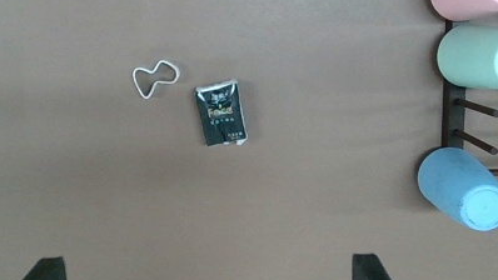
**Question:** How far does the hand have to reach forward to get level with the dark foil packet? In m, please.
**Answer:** About 0.432 m.

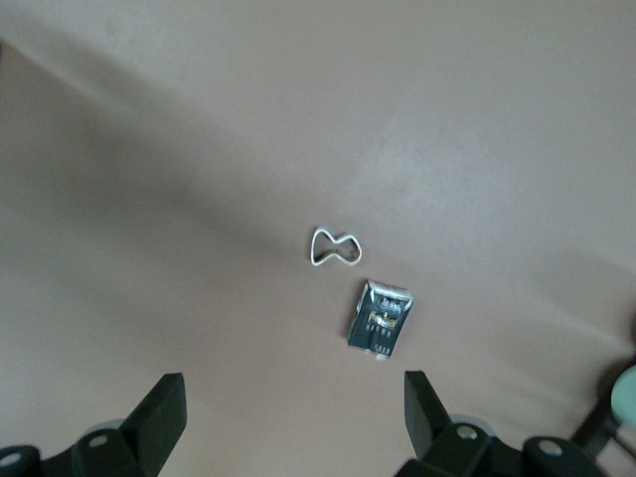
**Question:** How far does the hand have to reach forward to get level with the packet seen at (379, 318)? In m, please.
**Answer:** About 0.245 m.

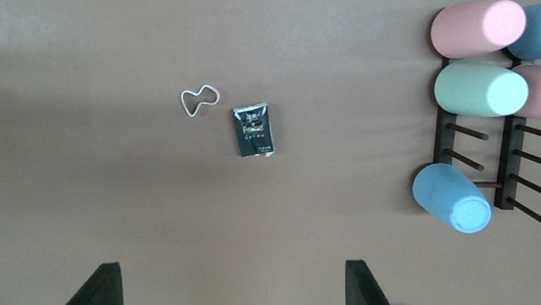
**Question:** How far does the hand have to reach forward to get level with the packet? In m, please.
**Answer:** About 0.403 m.

